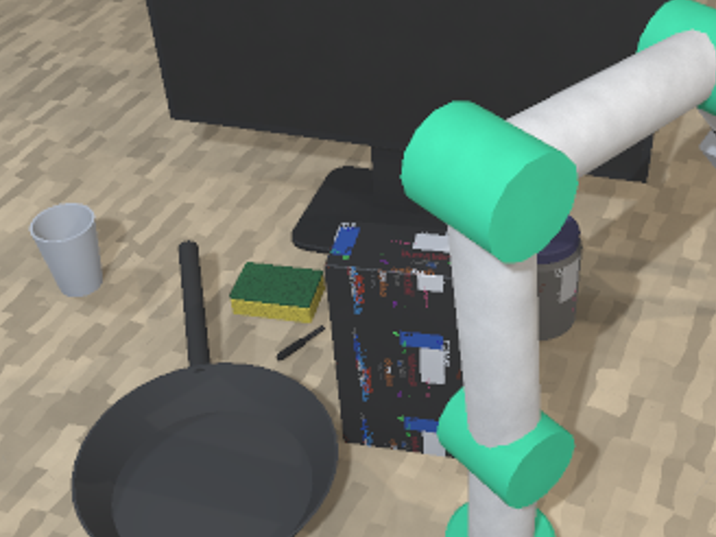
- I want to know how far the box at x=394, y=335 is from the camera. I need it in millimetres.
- 854 mm
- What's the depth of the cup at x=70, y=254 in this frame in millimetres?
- 1104 mm
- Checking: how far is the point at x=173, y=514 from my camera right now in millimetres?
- 906 mm
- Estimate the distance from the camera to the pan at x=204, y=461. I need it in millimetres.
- 950 mm
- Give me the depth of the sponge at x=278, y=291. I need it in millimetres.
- 1094 mm
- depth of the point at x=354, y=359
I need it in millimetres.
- 884 mm
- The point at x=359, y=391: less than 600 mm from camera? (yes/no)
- no
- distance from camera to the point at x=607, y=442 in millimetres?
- 944 mm
